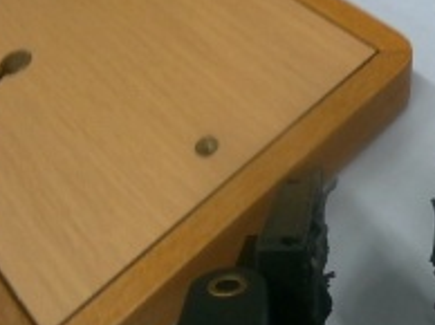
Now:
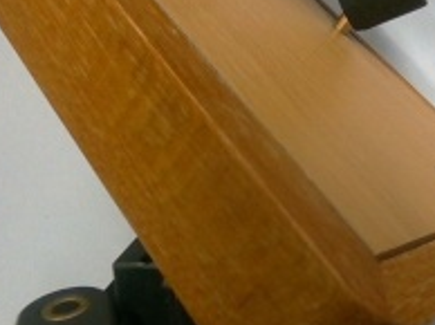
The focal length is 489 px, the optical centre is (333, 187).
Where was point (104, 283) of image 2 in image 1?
hidden
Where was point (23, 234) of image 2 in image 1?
out of view
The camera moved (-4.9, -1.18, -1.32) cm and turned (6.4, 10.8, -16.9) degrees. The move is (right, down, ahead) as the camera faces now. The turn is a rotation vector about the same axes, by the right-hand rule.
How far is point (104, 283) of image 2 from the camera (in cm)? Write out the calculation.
Match in image 1: hidden, so can't triangulate
Estimated depth ≈ 12.1 cm
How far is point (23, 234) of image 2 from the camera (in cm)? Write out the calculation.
Match in image 1: out of view, so can't triangulate
Estimated depth ≈ 12.3 cm
